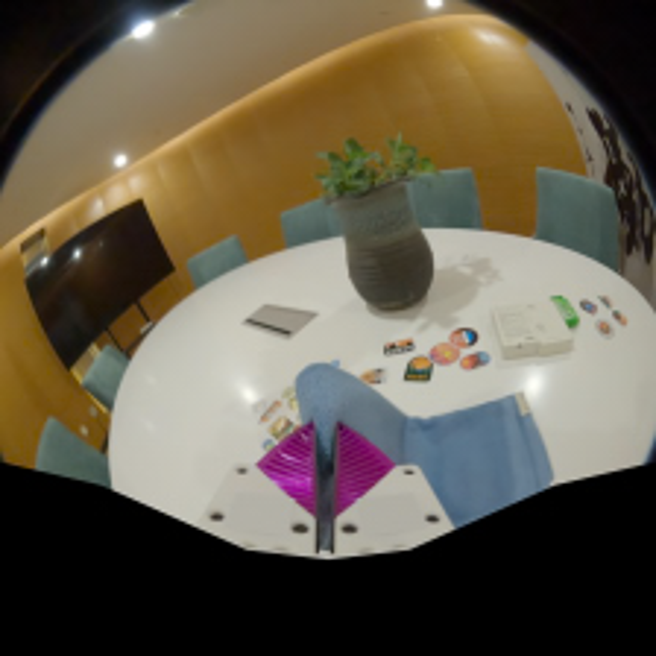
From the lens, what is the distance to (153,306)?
125.33 inches

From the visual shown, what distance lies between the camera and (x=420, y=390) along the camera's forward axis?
15.07 inches

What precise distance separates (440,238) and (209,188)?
3.18m

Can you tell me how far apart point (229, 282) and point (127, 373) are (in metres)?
0.84

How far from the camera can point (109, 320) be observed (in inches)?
74.64

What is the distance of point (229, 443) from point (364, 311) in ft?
1.43

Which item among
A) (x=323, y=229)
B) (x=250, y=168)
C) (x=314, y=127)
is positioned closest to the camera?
(x=323, y=229)

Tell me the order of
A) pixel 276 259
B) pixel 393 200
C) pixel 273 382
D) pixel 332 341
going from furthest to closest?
pixel 276 259
pixel 332 341
pixel 273 382
pixel 393 200

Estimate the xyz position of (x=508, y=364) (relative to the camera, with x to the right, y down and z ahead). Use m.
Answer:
(0.294, 0.061, 0.341)

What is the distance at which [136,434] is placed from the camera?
1.803ft

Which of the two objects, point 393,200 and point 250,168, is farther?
point 250,168

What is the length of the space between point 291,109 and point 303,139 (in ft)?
1.50

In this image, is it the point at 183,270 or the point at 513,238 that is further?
the point at 183,270

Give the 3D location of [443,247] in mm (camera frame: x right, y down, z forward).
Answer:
(397, -274, 791)

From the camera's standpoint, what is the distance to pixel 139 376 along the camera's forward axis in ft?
2.95

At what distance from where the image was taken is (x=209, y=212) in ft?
9.73

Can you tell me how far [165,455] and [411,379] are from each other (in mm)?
563

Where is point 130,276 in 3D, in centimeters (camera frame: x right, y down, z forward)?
(-221.5, -56.3, 217.5)

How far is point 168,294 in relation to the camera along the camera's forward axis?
3235mm

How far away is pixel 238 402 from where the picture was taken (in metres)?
0.52

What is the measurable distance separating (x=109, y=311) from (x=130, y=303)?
30.0cm

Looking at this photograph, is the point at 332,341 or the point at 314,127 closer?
the point at 332,341

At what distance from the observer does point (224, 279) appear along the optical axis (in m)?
1.67
